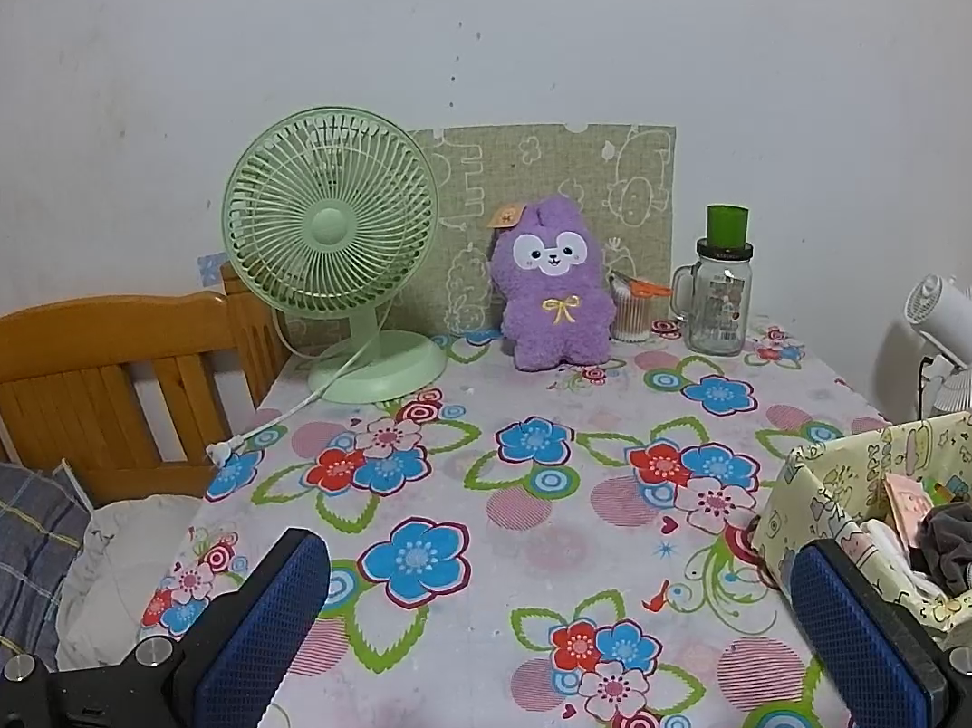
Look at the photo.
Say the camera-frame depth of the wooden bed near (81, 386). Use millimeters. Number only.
658
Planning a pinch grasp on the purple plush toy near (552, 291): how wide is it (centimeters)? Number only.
12.9
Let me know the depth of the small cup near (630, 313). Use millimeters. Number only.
718
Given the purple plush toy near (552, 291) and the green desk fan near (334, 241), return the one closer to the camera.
green desk fan
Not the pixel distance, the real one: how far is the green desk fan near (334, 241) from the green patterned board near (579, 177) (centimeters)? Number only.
36.1
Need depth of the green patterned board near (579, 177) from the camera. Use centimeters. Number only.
71.2
